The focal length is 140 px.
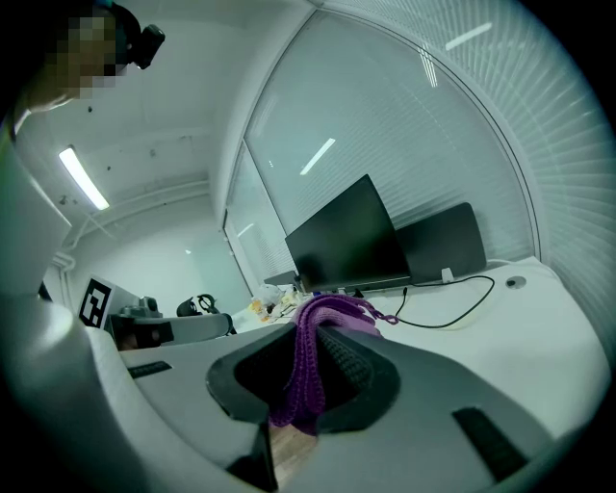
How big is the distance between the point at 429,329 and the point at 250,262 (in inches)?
85.06

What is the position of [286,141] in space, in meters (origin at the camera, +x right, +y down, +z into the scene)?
(-0.146, -0.713, 0.823)

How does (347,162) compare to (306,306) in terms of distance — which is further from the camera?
(347,162)

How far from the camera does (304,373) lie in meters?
0.085

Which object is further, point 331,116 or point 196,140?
point 196,140

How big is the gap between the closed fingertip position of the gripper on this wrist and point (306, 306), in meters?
0.010

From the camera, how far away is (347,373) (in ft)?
0.222

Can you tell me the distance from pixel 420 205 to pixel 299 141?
28.98 inches

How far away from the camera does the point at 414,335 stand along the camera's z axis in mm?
316

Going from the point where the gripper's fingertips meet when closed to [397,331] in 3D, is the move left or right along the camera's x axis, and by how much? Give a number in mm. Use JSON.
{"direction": "right", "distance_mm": 275}

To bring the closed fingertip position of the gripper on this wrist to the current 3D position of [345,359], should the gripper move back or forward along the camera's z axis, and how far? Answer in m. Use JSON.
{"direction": "back", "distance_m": 0.034}

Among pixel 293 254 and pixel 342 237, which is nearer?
pixel 342 237

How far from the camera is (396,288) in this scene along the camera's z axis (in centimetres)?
58.6

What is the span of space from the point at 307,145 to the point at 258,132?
0.621m

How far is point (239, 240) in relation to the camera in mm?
2189

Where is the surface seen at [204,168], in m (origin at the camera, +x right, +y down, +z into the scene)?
(-2.141, -1.680, 2.398)

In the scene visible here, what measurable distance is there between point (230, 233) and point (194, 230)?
2.939ft

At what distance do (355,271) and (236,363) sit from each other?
0.556m

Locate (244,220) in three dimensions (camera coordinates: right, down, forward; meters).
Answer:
(-0.806, -0.362, 1.744)

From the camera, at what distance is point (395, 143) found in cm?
44.1

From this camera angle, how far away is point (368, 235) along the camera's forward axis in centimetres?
47.6

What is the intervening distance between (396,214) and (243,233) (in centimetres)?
185.2

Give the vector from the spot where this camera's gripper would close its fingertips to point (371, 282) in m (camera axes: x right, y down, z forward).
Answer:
(0.244, 0.073, 0.416)

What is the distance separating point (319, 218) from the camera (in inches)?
24.68

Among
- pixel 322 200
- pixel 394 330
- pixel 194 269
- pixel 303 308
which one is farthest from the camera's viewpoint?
pixel 194 269

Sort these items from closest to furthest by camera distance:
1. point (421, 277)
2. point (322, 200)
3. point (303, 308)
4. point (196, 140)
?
point (303, 308)
point (421, 277)
point (322, 200)
point (196, 140)

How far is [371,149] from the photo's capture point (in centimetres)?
51.7
